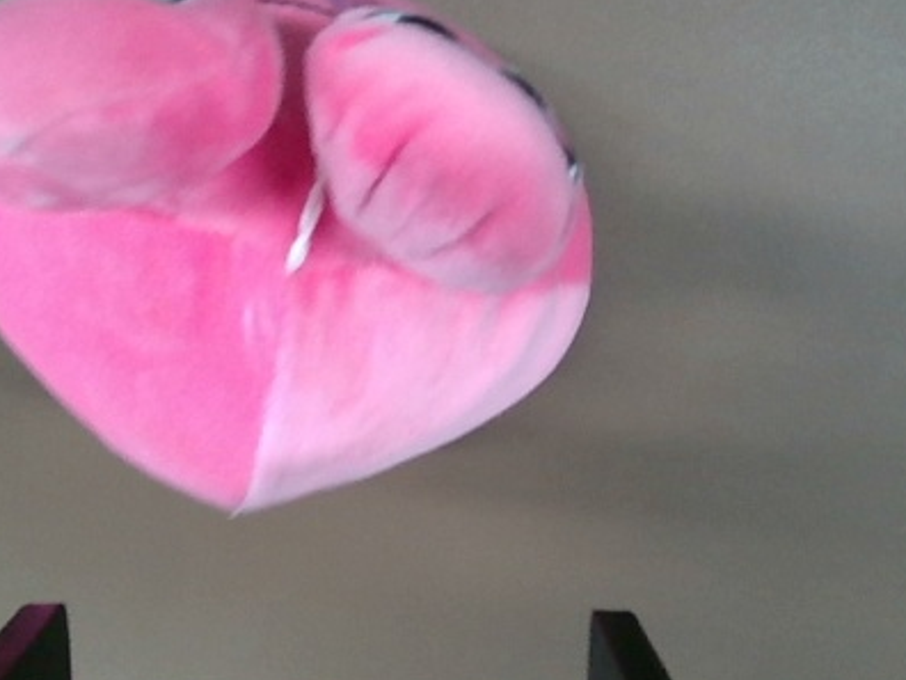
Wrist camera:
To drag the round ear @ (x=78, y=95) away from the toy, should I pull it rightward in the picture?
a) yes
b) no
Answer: b) no
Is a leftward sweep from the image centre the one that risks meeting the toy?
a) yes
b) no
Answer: a) yes
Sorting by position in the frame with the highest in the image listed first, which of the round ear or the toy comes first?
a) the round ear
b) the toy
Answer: a) the round ear
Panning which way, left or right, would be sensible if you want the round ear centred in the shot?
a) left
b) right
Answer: a) left
